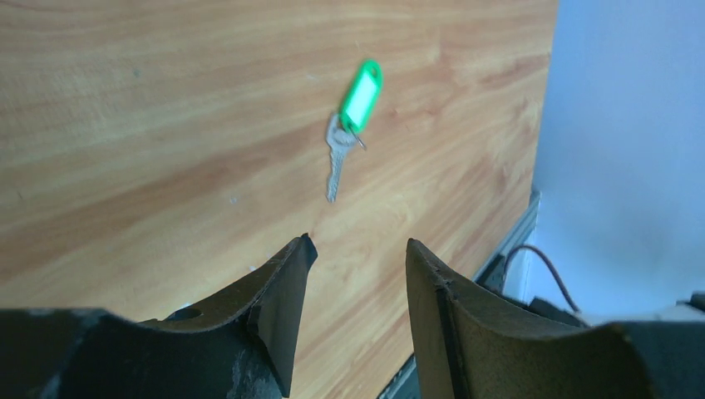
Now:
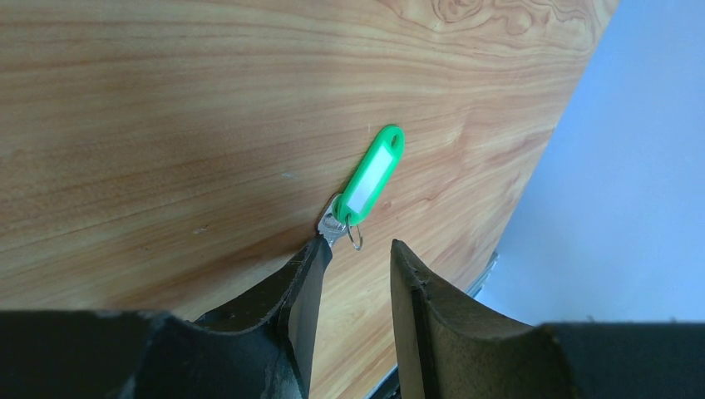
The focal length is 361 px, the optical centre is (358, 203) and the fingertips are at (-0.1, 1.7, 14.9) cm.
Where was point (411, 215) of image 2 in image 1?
[419, 126]
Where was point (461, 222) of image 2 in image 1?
[476, 143]
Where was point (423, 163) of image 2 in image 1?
[413, 78]
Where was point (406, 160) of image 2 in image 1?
[396, 74]
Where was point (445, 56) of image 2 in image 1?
out of view
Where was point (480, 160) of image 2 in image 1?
[472, 81]
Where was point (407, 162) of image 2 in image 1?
[398, 76]
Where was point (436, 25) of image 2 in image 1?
out of view
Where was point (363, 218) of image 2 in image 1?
[363, 129]
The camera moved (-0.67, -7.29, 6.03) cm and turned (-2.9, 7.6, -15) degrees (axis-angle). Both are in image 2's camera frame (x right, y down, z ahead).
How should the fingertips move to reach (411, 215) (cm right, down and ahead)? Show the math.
Match in image 1: (419, 126)
Lens distortion: small
With the camera's turn undone = (419, 126) rotated by (2.9, -7.6, 15) degrees = (391, 121)
Shift in y = 121 - 215 = -94 px
Pixels from centre = 121 - 203 = -82 px
Depth = (focal length · move down - pixels from centre · move ahead) / shift = (361 · (-7.29) - (-82) · 6.03) / (-94) = (-2631.69 - (-494.46)) / (-94) = -2137.23 / (-94) = 22.7 cm
Right of the camera = (x - centre x) · depth / focal length = (411 - 358) · 22.7 / 361 = 3.3 cm
Down from the camera = (y - centre y) · depth / focal length = (215 - 203) · 22.7 / 361 = 0.8 cm
Offset = (right, down, depth) - fingertips = (3.3, 0.8, 22.7) - (-0.1, 1.7, 14.9) = (3.4, -0.9, 7.8) cm
Would the fingertips close on that exact spot? no
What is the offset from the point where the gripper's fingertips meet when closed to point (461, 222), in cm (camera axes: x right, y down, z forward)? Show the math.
Match in image 1: (476, 143)
Lens distortion: small
With the camera's turn undone = (476, 143) rotated by (2.9, -7.6, 15) degrees = (439, 152)
Shift in y = 152 - 222 = -70 px
Pixels from centre = 152 - 203 = -51 px
Depth = (focal length · move down - pixels from centre · move ahead) / shift = (361 · (-7.29) - (-51) · 6.03) / (-70) = (-2631.69 - (-307.53)) / (-70) = -2324.16 / (-70) = 33.2 cm
Right of the camera = (x - centre x) · depth / focal length = (461 - 358) · 33.2 / 361 = 9.5 cm
Down from the camera = (y - centre y) · depth / focal length = (222 - 203) · 33.2 / 361 = 1.7 cm
Offset = (right, down, depth) - fingertips = (9.5, 1.7, 33.2) - (-0.1, 1.7, 14.9) = (9.6, 0.0, 18.3) cm
Would the fingertips close on that exact spot? no
